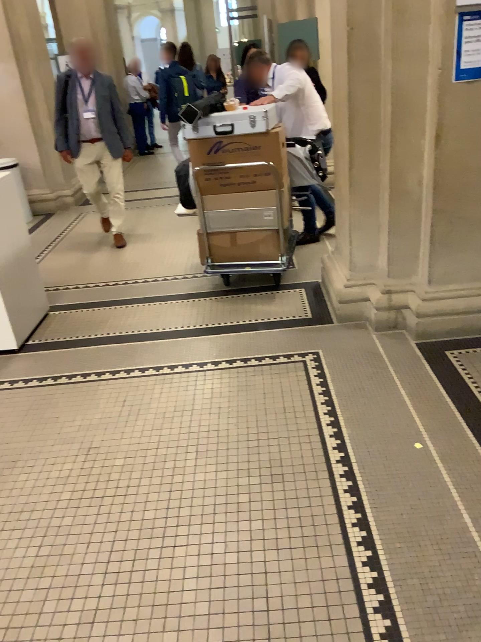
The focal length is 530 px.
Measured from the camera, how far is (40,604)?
1.70 metres

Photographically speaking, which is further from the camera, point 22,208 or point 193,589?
point 22,208

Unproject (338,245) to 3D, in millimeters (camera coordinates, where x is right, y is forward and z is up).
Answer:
(584, 3221, 442)

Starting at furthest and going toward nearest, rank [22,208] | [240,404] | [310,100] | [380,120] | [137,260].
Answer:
[137,260] → [310,100] → [22,208] → [380,120] → [240,404]

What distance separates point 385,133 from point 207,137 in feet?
3.85

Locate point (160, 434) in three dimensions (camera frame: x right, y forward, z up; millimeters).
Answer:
(-372, 2447, -525)

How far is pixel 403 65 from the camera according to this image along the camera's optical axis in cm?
262

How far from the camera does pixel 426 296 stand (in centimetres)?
296

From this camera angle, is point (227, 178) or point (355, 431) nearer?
point (355, 431)

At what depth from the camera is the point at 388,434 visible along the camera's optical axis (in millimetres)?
2285

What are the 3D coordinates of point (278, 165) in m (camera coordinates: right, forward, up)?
(0.24, 3.45, 0.99)

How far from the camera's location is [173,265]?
4500 millimetres

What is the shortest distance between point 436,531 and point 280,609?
23.5 inches

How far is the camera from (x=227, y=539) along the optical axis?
6.11 feet

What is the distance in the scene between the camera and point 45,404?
2.76 m

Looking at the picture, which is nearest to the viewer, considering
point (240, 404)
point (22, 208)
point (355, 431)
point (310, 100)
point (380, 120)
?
point (355, 431)

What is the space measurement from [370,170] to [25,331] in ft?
7.76

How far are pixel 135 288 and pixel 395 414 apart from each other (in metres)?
2.38

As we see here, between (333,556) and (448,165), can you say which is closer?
(333,556)

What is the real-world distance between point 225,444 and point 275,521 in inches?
19.7

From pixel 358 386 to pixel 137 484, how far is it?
1149 millimetres

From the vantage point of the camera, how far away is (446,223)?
2770 millimetres

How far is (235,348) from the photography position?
123 inches
